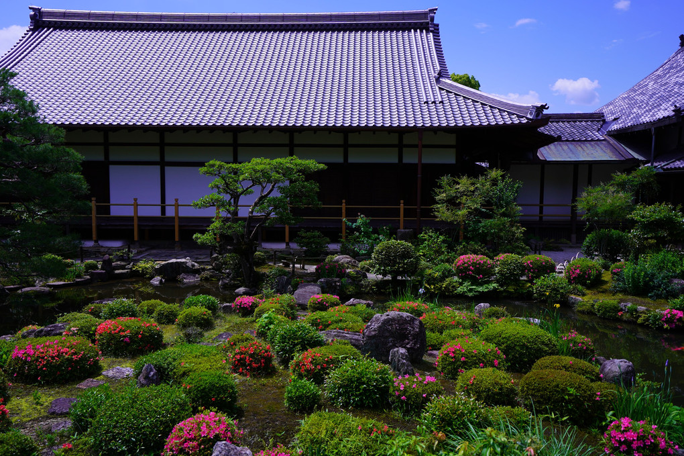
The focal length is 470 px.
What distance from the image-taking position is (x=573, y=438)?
15.2 feet

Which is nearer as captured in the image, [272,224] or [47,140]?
[47,140]

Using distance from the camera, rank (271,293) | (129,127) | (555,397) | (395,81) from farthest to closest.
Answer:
(395,81), (129,127), (271,293), (555,397)

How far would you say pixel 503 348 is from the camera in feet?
21.9

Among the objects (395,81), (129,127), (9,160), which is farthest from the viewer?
(395,81)

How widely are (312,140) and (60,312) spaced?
9.79 meters

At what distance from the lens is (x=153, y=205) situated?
15500 millimetres

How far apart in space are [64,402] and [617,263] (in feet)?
40.2

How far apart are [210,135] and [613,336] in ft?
45.3

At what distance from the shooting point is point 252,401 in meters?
5.65

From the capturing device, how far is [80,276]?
12484 mm

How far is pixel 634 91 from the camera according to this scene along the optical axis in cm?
2273

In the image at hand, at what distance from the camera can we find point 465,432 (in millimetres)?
4594

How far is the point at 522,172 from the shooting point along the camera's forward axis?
19.3 meters

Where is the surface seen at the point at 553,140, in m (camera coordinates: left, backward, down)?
(-7.17, -15.79, -2.98)

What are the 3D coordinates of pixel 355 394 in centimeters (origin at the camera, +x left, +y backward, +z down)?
(-15, -550, 196)

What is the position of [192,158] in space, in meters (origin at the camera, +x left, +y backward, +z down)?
(5.40, -16.86, -2.50)

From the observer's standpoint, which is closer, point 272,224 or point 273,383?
point 273,383

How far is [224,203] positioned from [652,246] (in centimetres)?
1086

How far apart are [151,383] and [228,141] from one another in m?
12.3

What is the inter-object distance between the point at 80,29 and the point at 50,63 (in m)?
3.62

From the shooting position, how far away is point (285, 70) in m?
19.1
